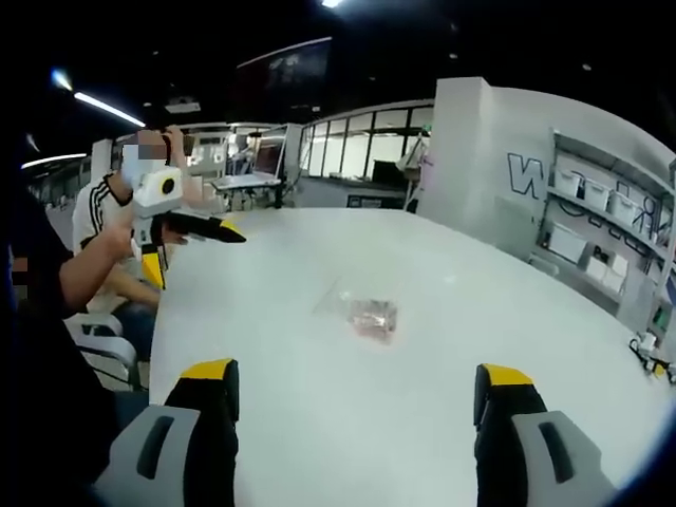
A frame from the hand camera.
1. The white table @ (423, 264) or the spot at pixel (276, 213): which one is nearer the camera?
the white table @ (423, 264)
2. Tell me which of the resealable bag @ (365, 312) and the spot at pixel (517, 244) is more distant from the lens.
the spot at pixel (517, 244)
3. Estimate, in the real 3D scene, the distance from the white table @ (423, 264) to the resealable bag @ (365, 312).
11.7 in
4. Quick check: how far is the spot at pixel (517, 244) from the spot at pixel (177, 255)?
113.7 in
5. At what distance from the camera does the spot at pixel (468, 221) appear?
94.5 in
6. How far into the scene is the spot at pixel (485, 267), counting from the camera?
25.2 in
7. How far back from the lens is the spot at pixel (393, 155)?
148.0 in
8. Find the depth of the spot at pixel (177, 255).
16.0 in
